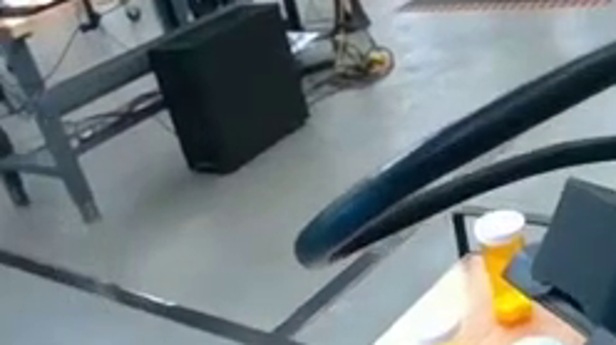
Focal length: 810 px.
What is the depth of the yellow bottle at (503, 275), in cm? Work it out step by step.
True size ≈ 6.3 cm
Edge pixels: (499, 211), (506, 323)
Apparent size = √((506 - 499)² + (323 - 211)²) = 112 px
Depth = focal length × true size / apparent size = 810 × 6.3 / 112 = 45.6 cm
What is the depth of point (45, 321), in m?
2.690
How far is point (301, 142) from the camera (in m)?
3.562
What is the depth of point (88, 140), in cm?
353.0
